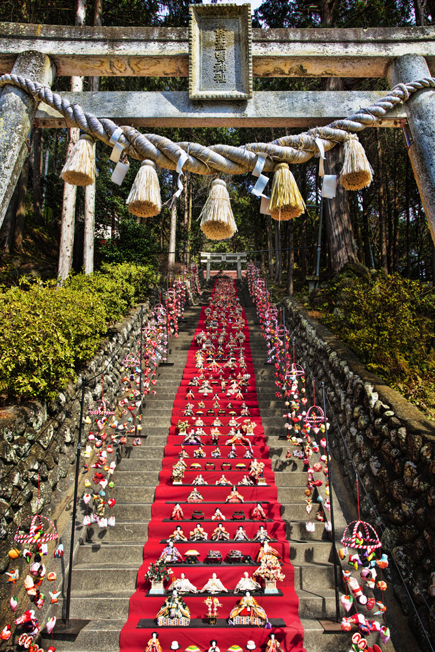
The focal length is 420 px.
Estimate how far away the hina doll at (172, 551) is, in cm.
420.7
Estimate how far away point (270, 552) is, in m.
4.219
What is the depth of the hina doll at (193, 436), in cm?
602.3
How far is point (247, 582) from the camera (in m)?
3.936
